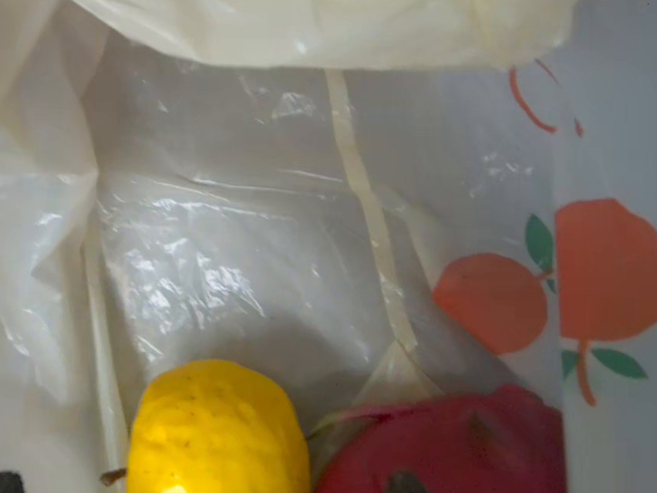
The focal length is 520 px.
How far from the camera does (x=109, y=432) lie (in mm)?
229

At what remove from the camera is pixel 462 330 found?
0.25 m

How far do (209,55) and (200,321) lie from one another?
170mm

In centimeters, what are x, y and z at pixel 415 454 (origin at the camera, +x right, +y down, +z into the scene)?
(2.7, 6.5, 19.5)

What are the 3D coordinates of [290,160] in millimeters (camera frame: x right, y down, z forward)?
(-20, -39, 251)

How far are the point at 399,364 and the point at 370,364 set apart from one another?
12 millimetres

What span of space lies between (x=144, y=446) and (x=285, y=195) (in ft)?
0.40

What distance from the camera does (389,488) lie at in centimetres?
10.0

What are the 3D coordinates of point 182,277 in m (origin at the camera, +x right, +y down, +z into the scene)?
(-0.073, 0.014, 0.248)

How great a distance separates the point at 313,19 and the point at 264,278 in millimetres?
169

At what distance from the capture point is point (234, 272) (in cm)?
24.9

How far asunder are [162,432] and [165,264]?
0.283ft

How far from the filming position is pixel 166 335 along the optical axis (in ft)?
0.81

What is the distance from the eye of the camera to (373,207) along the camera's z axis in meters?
0.25

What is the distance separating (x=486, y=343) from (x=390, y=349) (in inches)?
1.53

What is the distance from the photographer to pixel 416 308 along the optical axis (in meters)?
0.25

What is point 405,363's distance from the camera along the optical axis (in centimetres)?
24.9

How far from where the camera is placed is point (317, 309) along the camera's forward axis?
24.9 centimetres
